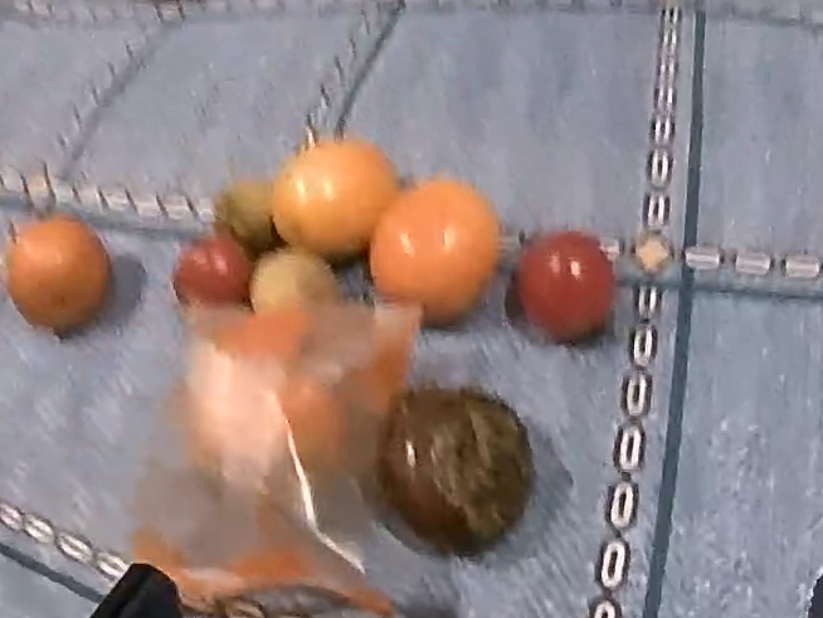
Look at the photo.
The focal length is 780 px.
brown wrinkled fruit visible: Yes
